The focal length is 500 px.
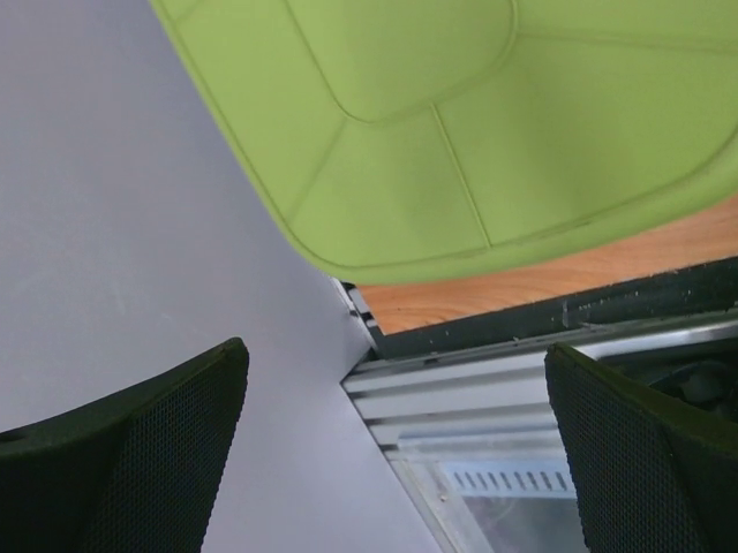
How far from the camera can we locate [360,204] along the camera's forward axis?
236 millimetres

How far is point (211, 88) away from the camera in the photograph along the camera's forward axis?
0.804 feet

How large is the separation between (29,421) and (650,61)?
1.058ft

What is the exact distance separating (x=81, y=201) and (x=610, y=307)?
331 mm

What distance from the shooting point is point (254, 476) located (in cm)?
35.3

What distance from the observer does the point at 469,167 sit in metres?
0.20

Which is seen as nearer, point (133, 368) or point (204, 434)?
point (204, 434)

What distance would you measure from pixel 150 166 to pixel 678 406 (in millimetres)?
349

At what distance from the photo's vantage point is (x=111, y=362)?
302 millimetres

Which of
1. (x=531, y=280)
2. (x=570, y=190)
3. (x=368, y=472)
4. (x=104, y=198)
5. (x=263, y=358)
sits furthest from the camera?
(x=368, y=472)

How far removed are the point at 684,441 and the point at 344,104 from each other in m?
0.18

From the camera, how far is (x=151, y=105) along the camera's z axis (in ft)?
1.19

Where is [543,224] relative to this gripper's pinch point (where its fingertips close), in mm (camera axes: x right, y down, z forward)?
(62, -41, 47)

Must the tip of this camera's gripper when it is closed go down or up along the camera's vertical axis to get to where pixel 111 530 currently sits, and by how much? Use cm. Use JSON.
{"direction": "down", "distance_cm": 2.0}

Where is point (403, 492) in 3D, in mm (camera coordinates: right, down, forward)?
(32, 202, 461)

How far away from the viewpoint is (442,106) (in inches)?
7.65

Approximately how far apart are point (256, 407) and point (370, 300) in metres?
0.11

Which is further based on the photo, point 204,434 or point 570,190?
point 570,190

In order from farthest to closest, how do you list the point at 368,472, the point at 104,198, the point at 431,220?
the point at 368,472, the point at 104,198, the point at 431,220

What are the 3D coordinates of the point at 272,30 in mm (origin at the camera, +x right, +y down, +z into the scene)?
(-41, -105, 215)

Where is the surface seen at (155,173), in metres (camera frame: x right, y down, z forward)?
(-0.147, -0.071, 0.352)

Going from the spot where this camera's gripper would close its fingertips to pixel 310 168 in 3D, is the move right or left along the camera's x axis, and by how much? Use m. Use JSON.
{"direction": "left", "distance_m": 0.035}

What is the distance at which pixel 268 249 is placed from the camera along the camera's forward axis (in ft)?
1.35

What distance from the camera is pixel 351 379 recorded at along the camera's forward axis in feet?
1.43

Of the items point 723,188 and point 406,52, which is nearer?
point 723,188

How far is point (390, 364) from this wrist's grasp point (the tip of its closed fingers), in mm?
277

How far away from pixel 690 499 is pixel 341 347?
38.4 centimetres
